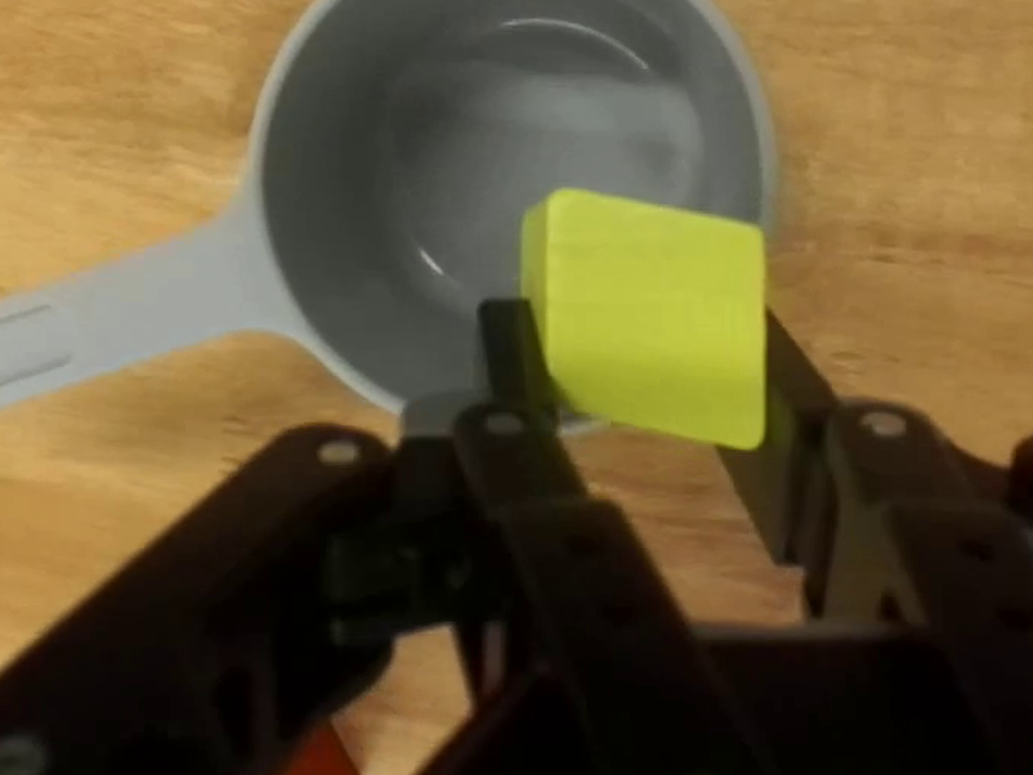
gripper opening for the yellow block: 33 mm
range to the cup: 236 mm
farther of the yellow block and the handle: the handle
